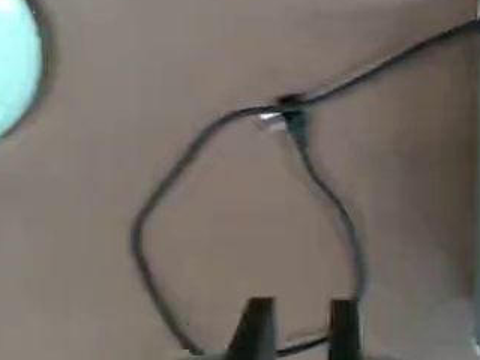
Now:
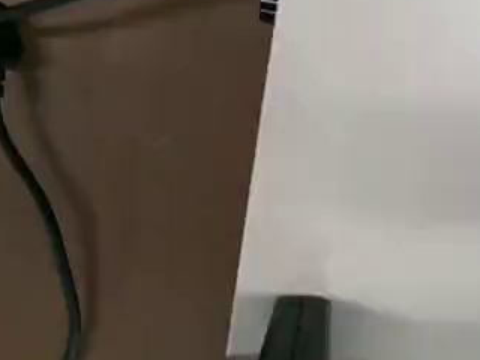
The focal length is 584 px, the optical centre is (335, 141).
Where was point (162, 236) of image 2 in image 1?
[405, 211]
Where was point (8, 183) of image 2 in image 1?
[306, 202]
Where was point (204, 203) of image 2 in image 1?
[427, 185]
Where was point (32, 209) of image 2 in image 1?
[323, 214]
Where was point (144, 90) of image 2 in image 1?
[381, 126]
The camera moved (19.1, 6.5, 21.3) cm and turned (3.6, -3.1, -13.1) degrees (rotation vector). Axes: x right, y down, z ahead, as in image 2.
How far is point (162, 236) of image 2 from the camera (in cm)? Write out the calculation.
Same point in image 1: (405, 211)
Lens distortion: small
Without the rotation = (405, 211) rotated by (-3.6, 3.1, 13.1) degrees = (416, 267)
Parallax in x = 416 − 162 = 254 px
Pixels from centre = 416 − 335 = 81 px
Depth = (focal length × move right − pixels from centre × move ahead) / parallax = (584 × 19.1 − 81 × 21.3) / 254 = (11154.4 − 1725.3) / 254 = 9429.1 / 254 = 37.1 cm
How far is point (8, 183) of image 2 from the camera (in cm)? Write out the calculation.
Same point in image 1: (306, 202)
Lens distortion: small
Without the rotation = (306, 202) rotated by (-3.6, 3.1, 13.1) degrees = (320, 234)
Parallax in x = 320 − 8 = 312 px
Pixels from centre = 320 − 335 = -15 px
Depth = (focal length × move right − pixels from centre × move ahead) / parallax = (584 × 19.1 − (-15) × 21.3) / 312 = (11154.4 − (-319.5)) / 312 = 11473.9 / 312 = 36.8 cm
